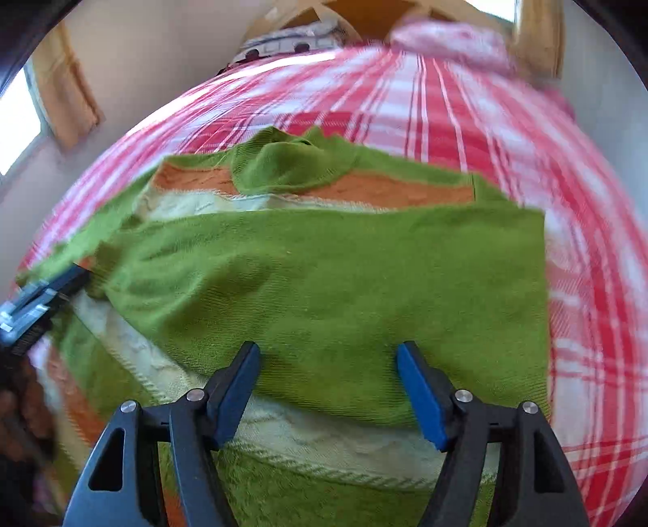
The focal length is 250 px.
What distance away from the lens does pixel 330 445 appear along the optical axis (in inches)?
3.55

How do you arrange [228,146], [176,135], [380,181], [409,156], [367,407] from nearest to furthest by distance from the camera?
[367,407], [380,181], [409,156], [228,146], [176,135]

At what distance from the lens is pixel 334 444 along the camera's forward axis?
0.298 ft

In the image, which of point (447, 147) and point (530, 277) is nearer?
point (530, 277)

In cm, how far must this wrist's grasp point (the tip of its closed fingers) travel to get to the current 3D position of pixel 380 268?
5.0

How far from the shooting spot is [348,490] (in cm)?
7.7

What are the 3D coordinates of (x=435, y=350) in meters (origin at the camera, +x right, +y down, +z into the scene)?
(0.052, 0.034, 0.107)

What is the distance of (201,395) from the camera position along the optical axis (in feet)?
0.228

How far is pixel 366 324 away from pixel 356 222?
6.7cm

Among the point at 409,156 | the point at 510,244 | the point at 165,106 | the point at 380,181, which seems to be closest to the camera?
the point at 510,244

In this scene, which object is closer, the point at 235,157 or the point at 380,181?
the point at 380,181

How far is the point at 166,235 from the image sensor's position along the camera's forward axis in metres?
0.170

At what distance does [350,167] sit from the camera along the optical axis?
0.645ft

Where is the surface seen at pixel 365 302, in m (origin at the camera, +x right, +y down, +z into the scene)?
(0.020, 0.012, 0.126)

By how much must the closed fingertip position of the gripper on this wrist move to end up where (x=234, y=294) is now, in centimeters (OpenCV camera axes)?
(-5.2, -2.7, 0.2)

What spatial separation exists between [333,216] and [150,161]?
1.157 ft

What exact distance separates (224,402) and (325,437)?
4.9 centimetres

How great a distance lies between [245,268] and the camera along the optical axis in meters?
0.140

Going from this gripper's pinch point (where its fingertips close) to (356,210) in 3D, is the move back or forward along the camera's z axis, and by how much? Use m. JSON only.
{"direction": "forward", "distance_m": 0.039}

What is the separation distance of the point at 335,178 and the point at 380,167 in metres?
0.042

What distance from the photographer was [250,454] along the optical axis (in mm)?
87

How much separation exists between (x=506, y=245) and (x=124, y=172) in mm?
544

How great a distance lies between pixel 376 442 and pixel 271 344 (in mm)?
68

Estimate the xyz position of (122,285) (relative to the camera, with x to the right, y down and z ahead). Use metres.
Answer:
(-0.159, 0.005, 0.146)

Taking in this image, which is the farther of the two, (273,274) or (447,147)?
(447,147)

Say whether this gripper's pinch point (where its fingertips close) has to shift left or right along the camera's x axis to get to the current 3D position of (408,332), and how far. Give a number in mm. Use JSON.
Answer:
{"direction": "right", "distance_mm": 39}

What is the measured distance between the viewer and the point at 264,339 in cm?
11.8
